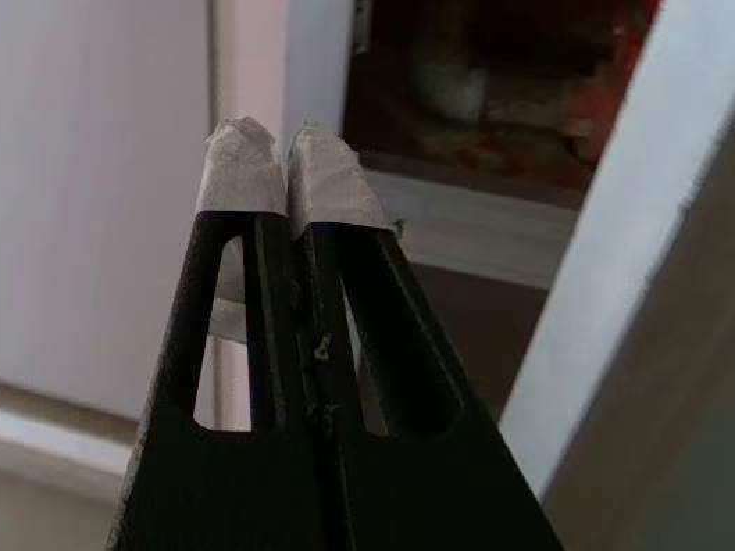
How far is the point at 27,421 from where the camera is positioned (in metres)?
1.334

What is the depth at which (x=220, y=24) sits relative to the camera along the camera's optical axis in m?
0.795

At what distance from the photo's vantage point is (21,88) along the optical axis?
89.1 cm

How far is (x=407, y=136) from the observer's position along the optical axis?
0.637m

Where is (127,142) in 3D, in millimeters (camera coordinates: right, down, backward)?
(-256, -142, -923)

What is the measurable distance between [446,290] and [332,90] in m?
0.191

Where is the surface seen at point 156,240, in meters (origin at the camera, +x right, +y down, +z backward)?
(-0.248, -0.041, -1.027)

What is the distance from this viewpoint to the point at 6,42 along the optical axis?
84.9cm

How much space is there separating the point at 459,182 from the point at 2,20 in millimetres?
513

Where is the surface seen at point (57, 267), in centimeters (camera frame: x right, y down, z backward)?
(-39.4, -1.0, -109.8)

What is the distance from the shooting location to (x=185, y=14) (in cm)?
79.3

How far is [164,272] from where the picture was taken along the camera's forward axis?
3.469ft

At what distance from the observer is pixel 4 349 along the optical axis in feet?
4.180

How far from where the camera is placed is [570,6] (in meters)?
0.640
